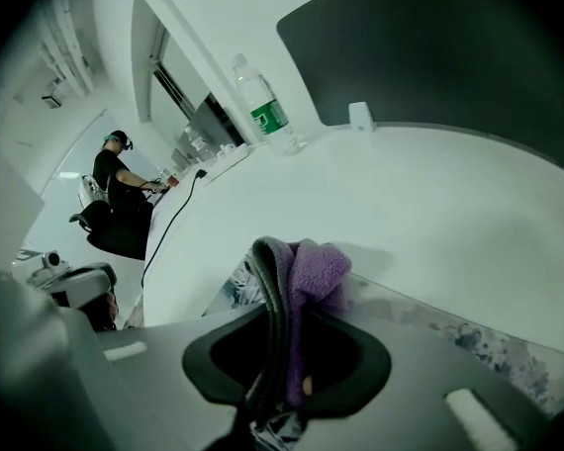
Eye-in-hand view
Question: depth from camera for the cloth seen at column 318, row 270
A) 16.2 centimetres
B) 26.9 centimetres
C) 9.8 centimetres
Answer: C) 9.8 centimetres

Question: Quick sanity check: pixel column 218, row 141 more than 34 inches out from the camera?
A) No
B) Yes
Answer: A) No

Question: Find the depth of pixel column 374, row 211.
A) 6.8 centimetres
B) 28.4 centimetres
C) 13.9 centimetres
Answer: C) 13.9 centimetres

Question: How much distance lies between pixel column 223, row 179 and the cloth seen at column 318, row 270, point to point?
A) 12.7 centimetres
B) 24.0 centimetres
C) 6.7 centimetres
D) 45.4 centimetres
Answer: D) 45.4 centimetres

